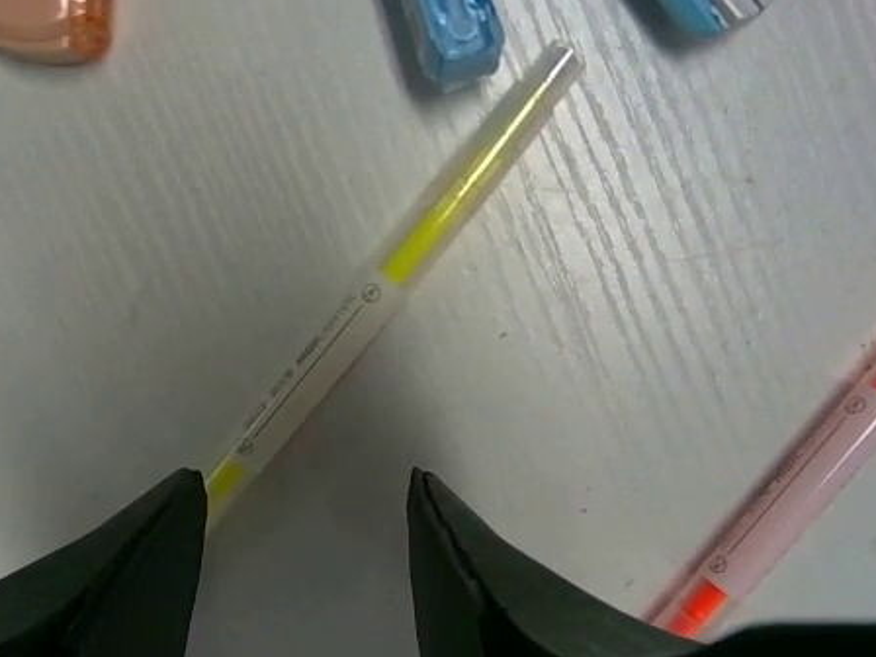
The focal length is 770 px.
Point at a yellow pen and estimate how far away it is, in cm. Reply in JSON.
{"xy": [372, 298], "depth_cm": 15.5}
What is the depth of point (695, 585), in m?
0.159
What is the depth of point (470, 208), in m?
0.149
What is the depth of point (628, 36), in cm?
14.1
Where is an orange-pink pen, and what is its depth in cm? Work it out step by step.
Position in the image: (869, 415)
Edge pixels: (806, 441), (849, 478)
Apparent span = sqrt((849 - 806)**2 + (478 - 441)**2) = 57 px
Real span ~ 1.1 cm
Depth = focal length * real span / apparent span = 770 * 1.1 / 57 = 14.9 cm
